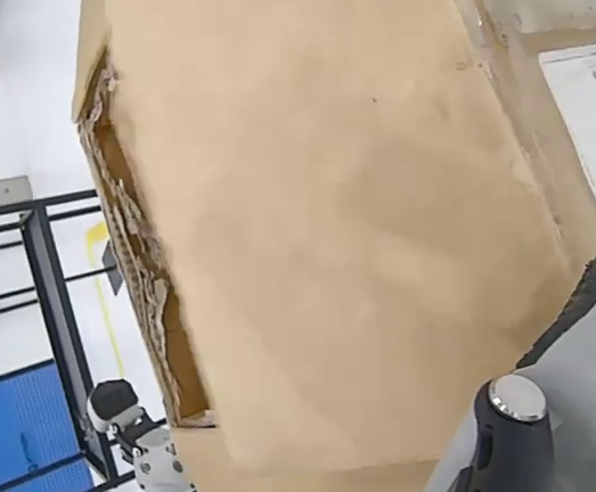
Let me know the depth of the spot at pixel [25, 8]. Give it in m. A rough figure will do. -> It's roughly 3.56 m from the lens.
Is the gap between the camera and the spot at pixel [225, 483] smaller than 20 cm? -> Nope.
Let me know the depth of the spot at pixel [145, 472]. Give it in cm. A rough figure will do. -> About 50 cm from the camera.
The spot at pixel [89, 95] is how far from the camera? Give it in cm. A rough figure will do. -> Estimated at 36 cm.
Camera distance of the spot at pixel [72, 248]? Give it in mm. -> 3515 mm.
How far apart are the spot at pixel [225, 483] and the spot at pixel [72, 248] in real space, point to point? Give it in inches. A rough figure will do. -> 139 in
